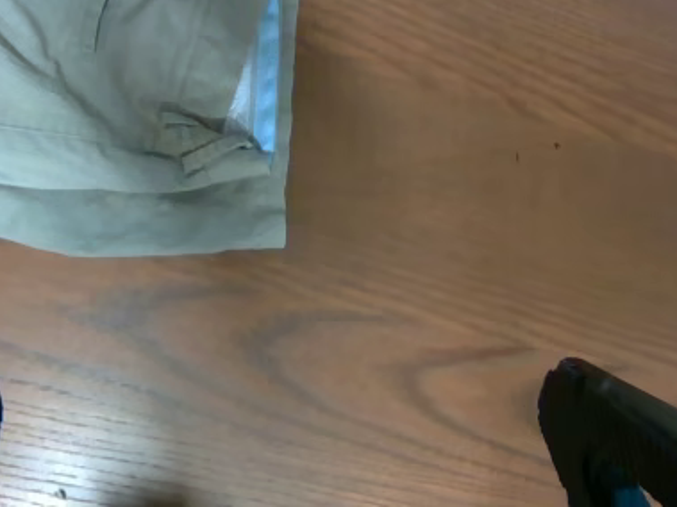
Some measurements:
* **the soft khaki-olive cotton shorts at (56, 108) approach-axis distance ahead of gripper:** 266 millimetres
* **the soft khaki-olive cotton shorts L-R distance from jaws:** Left: 131 millimetres
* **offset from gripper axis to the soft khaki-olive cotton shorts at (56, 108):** Left: 131 millimetres, down: 40 millimetres
